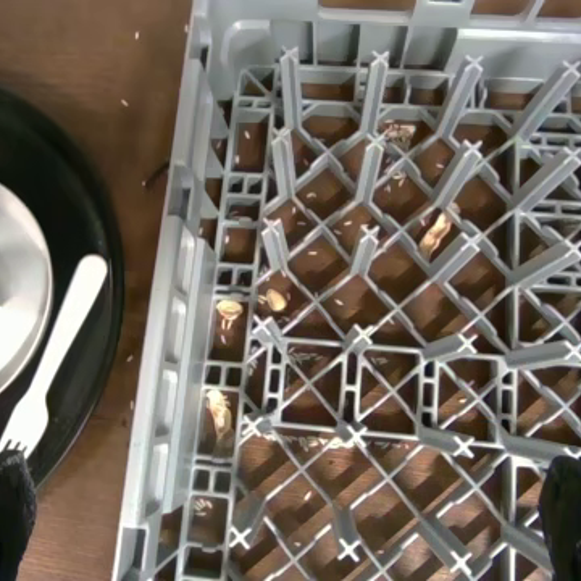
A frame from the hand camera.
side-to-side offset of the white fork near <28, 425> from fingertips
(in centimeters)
17.2 cm left
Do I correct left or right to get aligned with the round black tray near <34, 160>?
left
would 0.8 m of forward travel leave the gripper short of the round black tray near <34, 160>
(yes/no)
no
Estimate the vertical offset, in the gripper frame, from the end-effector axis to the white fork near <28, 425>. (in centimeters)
15.9 cm down
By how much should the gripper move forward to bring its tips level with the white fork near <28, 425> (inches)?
about 8.3 in
